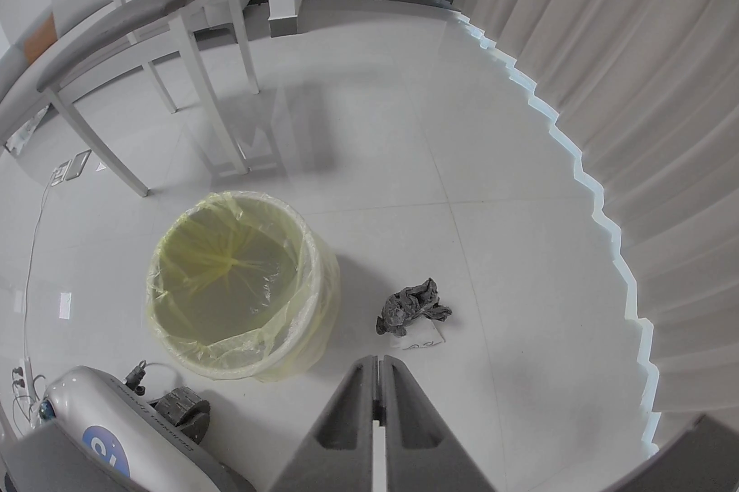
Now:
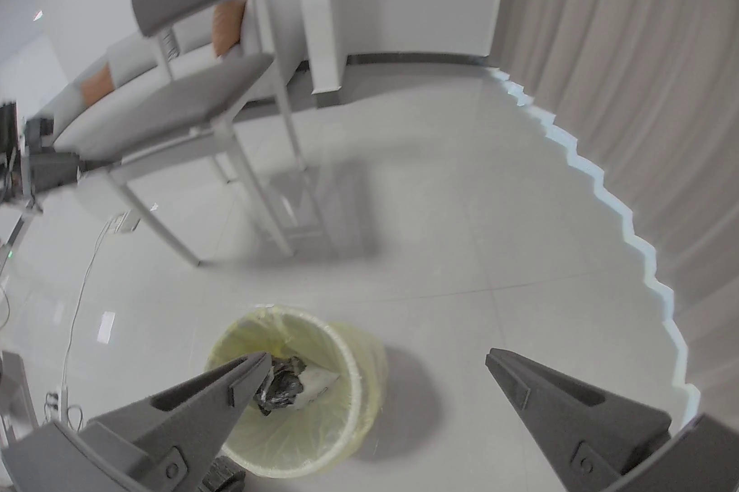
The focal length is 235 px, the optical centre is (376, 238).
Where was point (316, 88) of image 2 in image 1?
[273, 15]
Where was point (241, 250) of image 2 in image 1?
[191, 174]
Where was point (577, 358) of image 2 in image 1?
[532, 272]
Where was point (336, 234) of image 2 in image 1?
[291, 151]
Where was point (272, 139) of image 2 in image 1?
[224, 67]
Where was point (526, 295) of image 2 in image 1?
[482, 211]
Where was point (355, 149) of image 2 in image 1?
[311, 73]
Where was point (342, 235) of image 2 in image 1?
[297, 152]
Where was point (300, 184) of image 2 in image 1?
[253, 107]
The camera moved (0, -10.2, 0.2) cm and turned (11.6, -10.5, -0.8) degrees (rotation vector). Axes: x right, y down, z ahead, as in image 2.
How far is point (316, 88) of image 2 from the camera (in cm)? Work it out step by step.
Same point in image 1: (273, 15)
Lens distortion: too large to triangulate
Depth by eye ≈ 106.7 cm
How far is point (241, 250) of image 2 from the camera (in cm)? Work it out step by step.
Same point in image 1: (191, 174)
Lens distortion: too large to triangulate
Depth by eye ≈ 66.4 cm
